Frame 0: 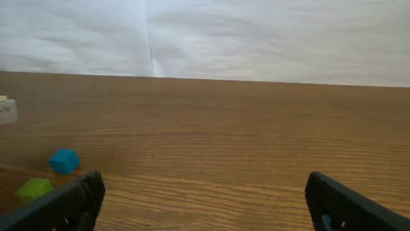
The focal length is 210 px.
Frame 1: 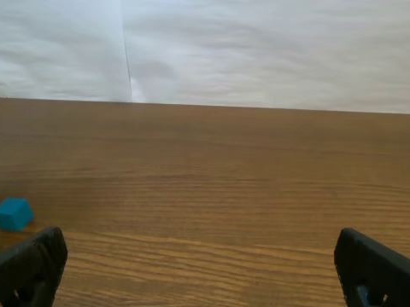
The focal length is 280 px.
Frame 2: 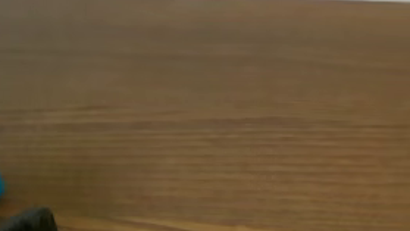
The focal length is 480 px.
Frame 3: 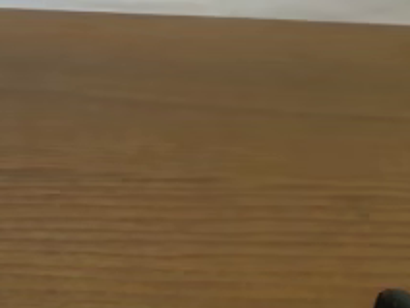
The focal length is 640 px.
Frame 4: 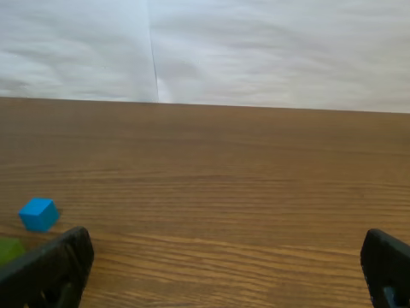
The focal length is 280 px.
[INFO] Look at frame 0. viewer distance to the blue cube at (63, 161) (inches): 12.4
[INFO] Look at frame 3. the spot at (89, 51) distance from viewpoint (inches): 21.7
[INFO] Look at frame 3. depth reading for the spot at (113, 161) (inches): 16.7
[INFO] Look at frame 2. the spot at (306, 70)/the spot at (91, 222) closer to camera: spot at (91, 222)
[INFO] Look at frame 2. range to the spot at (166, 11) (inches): 24.4
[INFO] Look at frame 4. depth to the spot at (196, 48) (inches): 23.1
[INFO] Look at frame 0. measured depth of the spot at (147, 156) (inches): 14.2
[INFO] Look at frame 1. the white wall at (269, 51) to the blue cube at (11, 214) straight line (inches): 20.2
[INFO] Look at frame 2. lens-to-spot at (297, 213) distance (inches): 12.8
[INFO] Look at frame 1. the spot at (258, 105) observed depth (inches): 24.9
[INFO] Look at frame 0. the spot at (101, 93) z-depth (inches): 22.3
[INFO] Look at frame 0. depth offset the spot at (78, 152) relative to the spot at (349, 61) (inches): -7.8
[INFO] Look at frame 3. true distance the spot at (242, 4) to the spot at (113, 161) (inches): 11.1
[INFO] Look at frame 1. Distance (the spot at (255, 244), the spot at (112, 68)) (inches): 19.6
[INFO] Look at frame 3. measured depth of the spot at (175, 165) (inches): 16.9
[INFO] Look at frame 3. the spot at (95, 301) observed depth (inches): 12.7
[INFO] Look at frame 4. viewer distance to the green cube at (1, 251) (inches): 11.1
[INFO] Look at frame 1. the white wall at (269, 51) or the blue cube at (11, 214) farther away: white wall
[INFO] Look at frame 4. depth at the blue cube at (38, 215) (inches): 13.0
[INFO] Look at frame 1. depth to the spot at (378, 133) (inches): 21.0
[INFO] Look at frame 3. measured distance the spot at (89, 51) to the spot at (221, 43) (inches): 4.8
